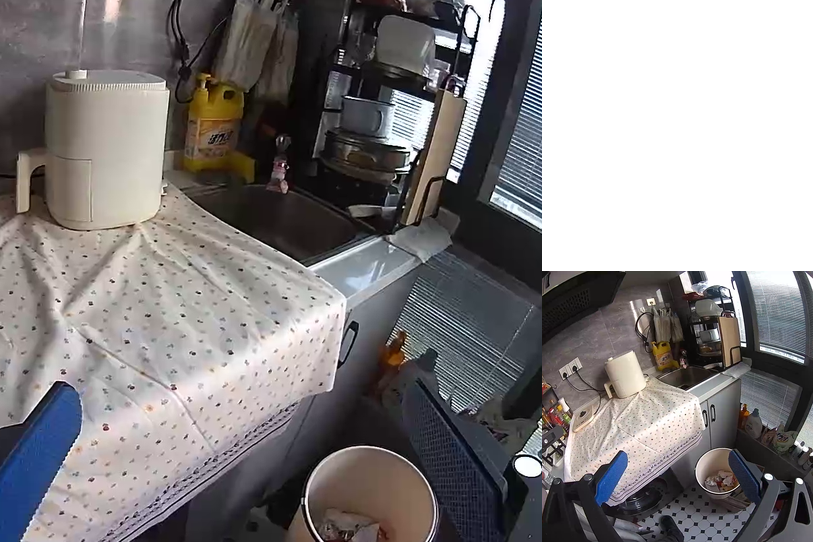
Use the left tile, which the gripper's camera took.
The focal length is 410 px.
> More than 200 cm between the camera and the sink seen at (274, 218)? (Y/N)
N
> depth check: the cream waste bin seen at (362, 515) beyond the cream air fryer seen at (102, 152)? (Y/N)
Y
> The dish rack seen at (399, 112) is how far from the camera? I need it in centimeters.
99.5 cm
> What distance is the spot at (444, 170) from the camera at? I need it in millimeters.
879 mm
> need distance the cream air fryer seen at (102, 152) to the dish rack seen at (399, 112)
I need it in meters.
0.776 m
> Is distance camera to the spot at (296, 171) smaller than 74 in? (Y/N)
Y
